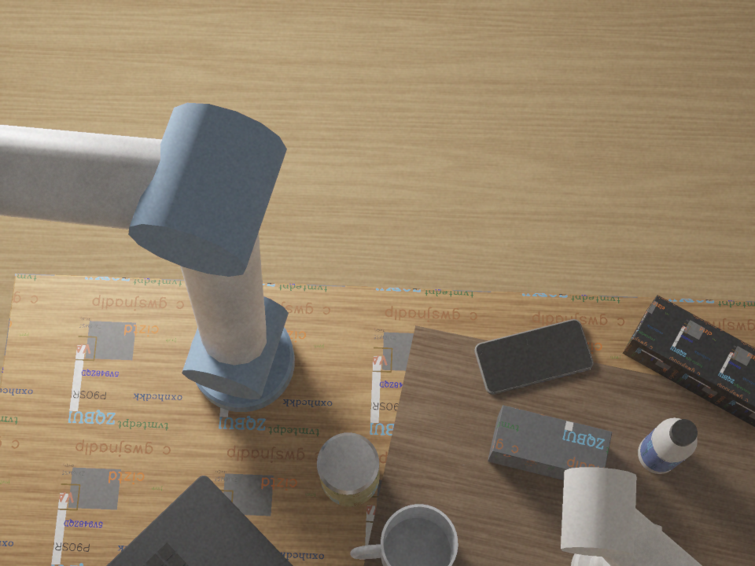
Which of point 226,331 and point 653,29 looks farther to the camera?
point 653,29

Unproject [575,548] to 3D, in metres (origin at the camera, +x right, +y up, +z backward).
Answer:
(0.168, -0.226, -1.071)

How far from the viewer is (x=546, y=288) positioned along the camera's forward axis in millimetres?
2391

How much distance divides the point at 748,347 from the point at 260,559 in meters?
0.660

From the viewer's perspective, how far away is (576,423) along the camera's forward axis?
5.043ft

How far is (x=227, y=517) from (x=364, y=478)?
20.0cm

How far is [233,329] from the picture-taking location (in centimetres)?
133.5

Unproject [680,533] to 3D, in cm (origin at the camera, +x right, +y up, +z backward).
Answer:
(37.8, -31.2, -156.6)

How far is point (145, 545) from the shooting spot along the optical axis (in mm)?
1554

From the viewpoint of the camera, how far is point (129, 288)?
1669mm

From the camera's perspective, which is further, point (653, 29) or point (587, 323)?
point (653, 29)

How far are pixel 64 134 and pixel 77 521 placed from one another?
677 mm

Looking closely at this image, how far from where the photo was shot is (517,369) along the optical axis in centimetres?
162.3

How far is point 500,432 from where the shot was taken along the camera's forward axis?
153.3 cm

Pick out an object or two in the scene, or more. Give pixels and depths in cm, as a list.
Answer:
- mug (414, 539): 156.1 cm
- can (348, 469): 148.4 cm

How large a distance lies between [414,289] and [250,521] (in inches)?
14.53

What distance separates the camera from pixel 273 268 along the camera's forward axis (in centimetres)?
240.5

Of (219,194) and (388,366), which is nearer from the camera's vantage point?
(219,194)
